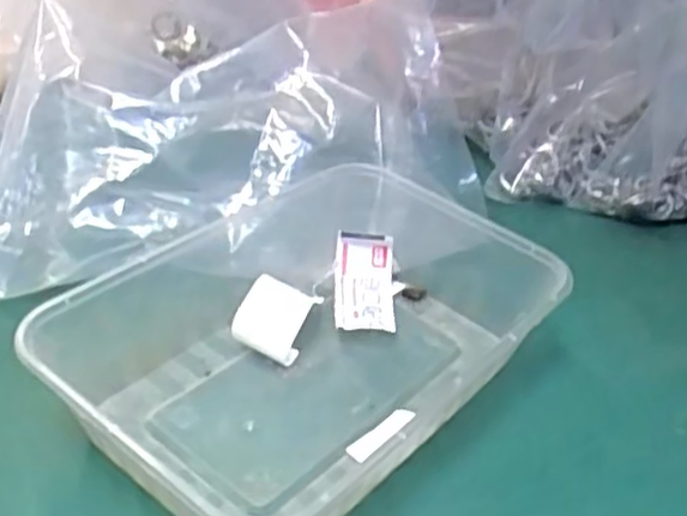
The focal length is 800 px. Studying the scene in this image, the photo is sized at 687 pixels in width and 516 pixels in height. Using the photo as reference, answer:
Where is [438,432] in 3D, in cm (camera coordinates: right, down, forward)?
(4.2, 7.7, 35.2)

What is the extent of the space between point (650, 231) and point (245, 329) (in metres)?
0.275

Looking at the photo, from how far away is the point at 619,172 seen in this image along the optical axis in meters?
0.522

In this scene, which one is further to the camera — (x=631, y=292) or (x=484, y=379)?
(x=631, y=292)

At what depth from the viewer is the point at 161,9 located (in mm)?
642

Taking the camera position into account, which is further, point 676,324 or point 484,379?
point 676,324

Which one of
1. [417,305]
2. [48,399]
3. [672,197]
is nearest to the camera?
[48,399]

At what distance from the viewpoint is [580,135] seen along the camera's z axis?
0.529m

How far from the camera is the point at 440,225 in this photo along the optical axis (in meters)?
0.435

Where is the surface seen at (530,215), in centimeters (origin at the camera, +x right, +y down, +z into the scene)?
(12.2, -2.8, 51.6)

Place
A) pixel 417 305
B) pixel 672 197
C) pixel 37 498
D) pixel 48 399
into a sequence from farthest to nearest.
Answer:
1. pixel 672 197
2. pixel 417 305
3. pixel 48 399
4. pixel 37 498

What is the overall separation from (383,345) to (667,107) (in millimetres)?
238

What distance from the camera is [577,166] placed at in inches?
20.90

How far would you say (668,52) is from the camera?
1.584 ft

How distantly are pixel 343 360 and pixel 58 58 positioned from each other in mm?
231

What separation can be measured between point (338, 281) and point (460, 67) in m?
0.211

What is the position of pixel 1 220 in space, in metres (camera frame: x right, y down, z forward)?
(-0.175, -0.019, 0.419)

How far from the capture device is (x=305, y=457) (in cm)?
33.1

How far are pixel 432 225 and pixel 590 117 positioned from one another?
0.162 metres

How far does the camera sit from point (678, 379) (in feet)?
1.281

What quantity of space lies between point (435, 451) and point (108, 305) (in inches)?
6.15

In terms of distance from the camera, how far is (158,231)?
438 mm

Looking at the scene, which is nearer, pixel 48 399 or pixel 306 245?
pixel 48 399
